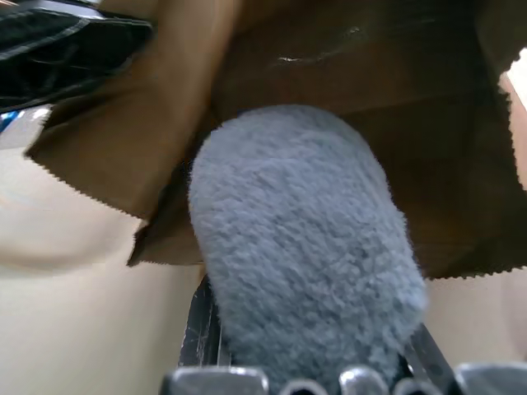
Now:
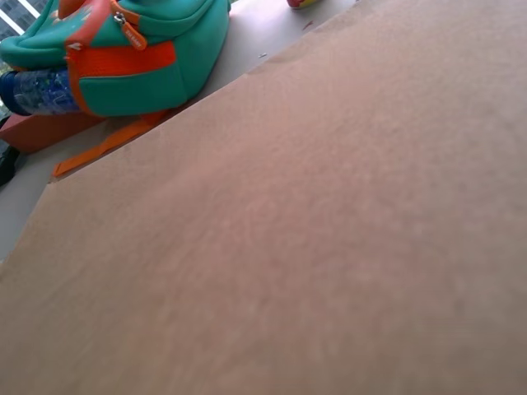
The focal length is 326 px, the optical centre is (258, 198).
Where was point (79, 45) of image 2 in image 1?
out of view
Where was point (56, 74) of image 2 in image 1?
out of view
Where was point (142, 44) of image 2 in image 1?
out of view
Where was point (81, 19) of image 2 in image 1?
out of view
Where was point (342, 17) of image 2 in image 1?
out of view
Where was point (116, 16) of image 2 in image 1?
out of view
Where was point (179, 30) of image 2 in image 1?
out of view
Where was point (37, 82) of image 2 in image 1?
out of view
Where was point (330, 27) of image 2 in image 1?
out of view
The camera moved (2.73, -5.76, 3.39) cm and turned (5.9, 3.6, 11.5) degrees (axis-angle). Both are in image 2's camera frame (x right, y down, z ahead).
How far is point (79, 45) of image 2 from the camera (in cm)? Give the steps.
Same point in image 1: out of view, so can't triangulate
Estimated depth ≈ 31.1 cm
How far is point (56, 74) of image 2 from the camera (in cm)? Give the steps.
Same point in image 1: out of view, so can't triangulate
Estimated depth ≈ 32.9 cm
